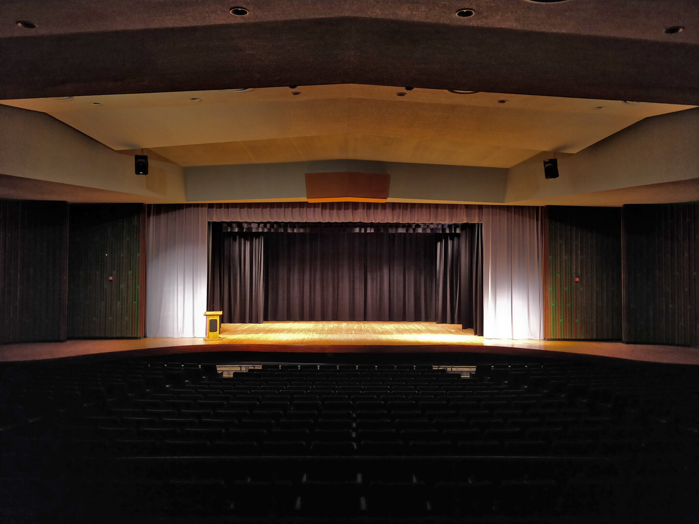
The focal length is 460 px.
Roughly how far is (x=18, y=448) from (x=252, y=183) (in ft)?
29.8

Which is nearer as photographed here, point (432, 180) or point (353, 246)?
point (432, 180)

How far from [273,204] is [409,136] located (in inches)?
205

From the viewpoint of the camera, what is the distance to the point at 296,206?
12.6m

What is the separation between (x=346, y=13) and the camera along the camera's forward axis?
3.30 m

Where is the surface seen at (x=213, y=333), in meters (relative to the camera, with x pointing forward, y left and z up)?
(12.12, 3.57, -1.86)

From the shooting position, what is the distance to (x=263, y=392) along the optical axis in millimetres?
5539

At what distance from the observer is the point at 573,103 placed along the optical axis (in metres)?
6.59

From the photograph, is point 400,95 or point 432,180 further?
point 432,180

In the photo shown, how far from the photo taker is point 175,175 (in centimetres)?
1195

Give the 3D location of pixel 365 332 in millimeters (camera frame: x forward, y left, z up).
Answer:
(14445, -485, -2191)

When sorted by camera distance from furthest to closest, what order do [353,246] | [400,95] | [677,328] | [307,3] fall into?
[353,246], [677,328], [400,95], [307,3]

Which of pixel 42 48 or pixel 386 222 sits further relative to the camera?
pixel 386 222

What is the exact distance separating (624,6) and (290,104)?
5060mm

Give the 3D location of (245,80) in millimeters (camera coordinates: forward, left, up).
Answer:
(4559, 1024, 1792)

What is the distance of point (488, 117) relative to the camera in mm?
7418

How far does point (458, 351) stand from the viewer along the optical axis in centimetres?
1133

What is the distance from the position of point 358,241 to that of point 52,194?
34.1 ft

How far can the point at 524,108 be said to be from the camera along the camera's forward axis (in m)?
7.00

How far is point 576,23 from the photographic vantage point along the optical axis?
343cm

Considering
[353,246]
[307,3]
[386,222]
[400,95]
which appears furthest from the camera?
[353,246]

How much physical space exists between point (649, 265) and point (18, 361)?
1469 centimetres

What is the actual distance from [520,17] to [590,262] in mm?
10756
